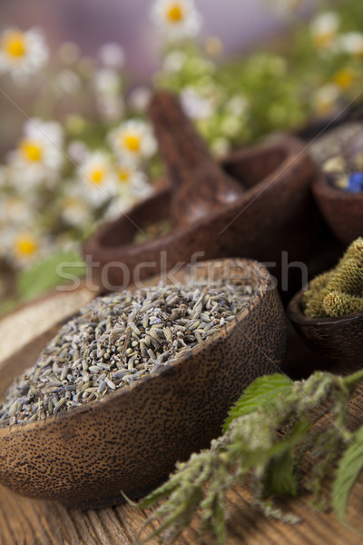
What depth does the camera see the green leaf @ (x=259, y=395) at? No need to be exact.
Maybe 30cm.
